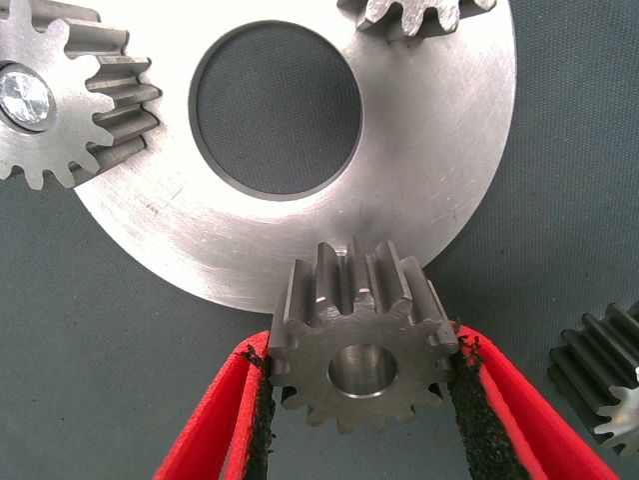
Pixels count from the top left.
Scanning the picture right to left like Arabic text, which would you reach first, the small gear at <353, 359> or the smaller gear at <595, 369>?
=> the smaller gear
In a re-render with exponential distance fog, which would show stronger contrast, the smaller gear at <595, 369> or the small gear at <353, 359>?
=> the small gear
To drag a cursor across this photo from the smaller gear at <595, 369> to the small gear at <353, 359>, which way would you move the mouse, left or right?
=> left
For the quickest grab of the shiny round steel plate at <223, 240>, should the gripper parked at the left or right edge of the picture be used?
=> left
